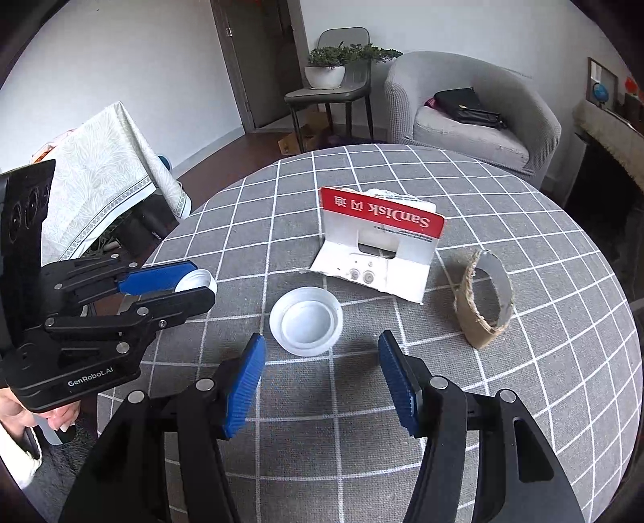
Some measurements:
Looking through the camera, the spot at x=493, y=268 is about 0.13 metres away.
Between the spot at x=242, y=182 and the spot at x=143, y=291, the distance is 0.17 metres.
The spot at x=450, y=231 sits 0.17 metres from the camera.
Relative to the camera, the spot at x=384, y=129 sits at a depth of 1.40 metres.
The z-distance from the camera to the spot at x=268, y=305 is 0.15 metres.
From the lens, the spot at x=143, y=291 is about 0.15 metres away.
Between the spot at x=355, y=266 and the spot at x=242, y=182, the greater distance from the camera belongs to the spot at x=242, y=182.
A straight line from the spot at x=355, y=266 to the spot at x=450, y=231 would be 0.08 metres long.
